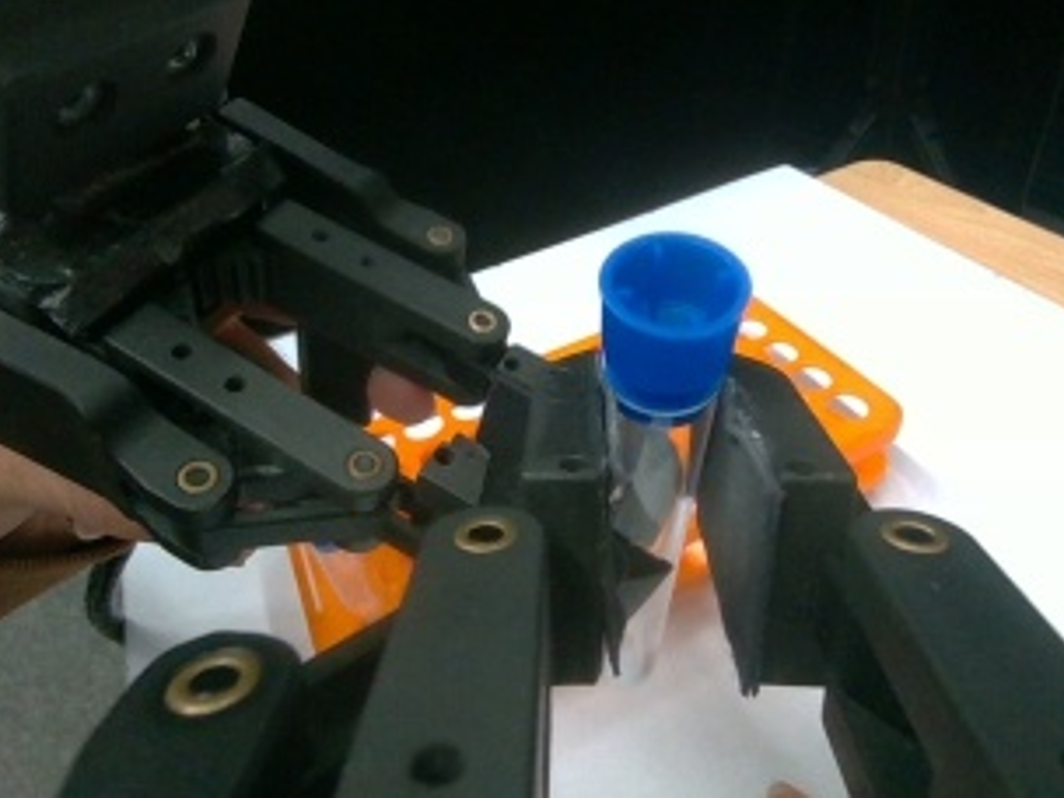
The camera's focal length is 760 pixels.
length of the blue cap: 1.8 cm.
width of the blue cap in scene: 1.2 cm.
